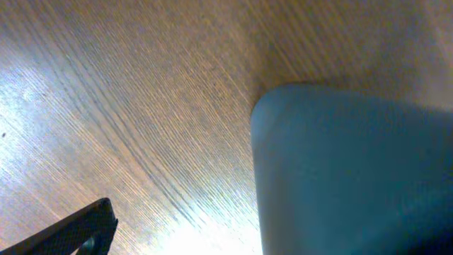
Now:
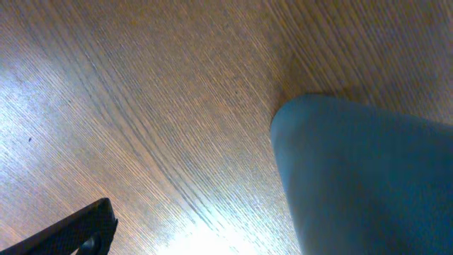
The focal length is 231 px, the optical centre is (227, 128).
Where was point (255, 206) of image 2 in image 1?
[238, 202]
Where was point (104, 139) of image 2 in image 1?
[81, 134]
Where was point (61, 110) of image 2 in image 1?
[36, 104]
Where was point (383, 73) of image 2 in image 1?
[363, 63]
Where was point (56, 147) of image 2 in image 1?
[31, 143]
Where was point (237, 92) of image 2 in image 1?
[215, 84]
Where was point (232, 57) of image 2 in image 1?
[209, 48]
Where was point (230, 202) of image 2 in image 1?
[212, 198]
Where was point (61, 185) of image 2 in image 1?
[38, 182]
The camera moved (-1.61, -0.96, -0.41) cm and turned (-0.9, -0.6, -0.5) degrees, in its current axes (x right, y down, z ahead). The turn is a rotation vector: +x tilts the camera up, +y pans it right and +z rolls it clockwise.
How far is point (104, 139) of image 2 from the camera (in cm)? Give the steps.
Same point in image 1: (81, 134)
Lens distortion: small
Corrected for the turn = (81, 134) rotated by (0.9, 0.6, 0.5) degrees = (84, 129)
Shift in x = 84 - 104 = -20 px
Pixels from centre = 84 - 227 = -143 px
Depth = (focal length * move right - pixels from centre * move ahead) / shift = (231 * (-1.61) - (-143) * (-0.41)) / (-20) = (-371.91 - 58.63) / (-20) = -430.54 / (-20) = 21.5 cm
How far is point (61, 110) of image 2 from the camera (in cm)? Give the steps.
Same point in image 1: (36, 104)
Lens distortion: small
Corrected for the turn = (36, 104) rotated by (0.9, 0.6, 0.5) degrees = (40, 99)
Shift in x = 40 - 61 = -21 px
Pixels from centre = 40 - 227 = -187 px
Depth = (focal length * move right - pixels from centre * move ahead) / shift = (231 * (-1.61) - (-187) * (-0.41)) / (-21) = (-371.91 - 76.67) / (-21) = -448.58 / (-21) = 21.4 cm
